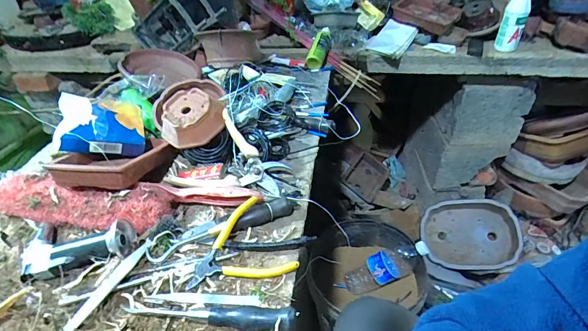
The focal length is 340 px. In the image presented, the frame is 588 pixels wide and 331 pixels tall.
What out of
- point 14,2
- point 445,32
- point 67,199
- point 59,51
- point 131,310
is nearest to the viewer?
point 131,310

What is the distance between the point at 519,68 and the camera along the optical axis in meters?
0.815

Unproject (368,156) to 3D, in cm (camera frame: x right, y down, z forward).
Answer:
(26.6, -3.3, 123.2)

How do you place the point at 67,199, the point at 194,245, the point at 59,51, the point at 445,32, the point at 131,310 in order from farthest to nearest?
the point at 59,51 > the point at 445,32 > the point at 67,199 > the point at 194,245 > the point at 131,310

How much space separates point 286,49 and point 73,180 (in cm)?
57.8

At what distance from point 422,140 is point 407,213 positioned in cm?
31.0

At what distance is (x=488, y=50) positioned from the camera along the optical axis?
0.844 metres

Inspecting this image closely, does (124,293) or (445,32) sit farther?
(445,32)

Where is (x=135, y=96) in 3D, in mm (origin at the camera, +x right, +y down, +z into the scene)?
(-288, -126, 626)

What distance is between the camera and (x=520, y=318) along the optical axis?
0.218 m

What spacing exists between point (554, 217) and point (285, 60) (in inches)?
39.58

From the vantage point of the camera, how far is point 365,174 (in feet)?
3.931

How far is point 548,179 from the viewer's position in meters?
1.000

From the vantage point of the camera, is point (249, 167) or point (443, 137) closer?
point (249, 167)

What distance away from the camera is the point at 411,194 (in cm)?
128.9

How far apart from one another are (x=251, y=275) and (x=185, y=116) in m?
0.271

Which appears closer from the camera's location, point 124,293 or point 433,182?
point 124,293

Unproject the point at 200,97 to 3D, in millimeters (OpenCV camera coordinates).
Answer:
(-147, -106, 539)

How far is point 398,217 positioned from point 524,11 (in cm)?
59.7

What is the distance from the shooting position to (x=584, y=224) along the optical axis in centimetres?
118.0

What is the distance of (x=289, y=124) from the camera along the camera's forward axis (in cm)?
58.9

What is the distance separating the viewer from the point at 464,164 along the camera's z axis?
1.044 m

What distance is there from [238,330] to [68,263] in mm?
214
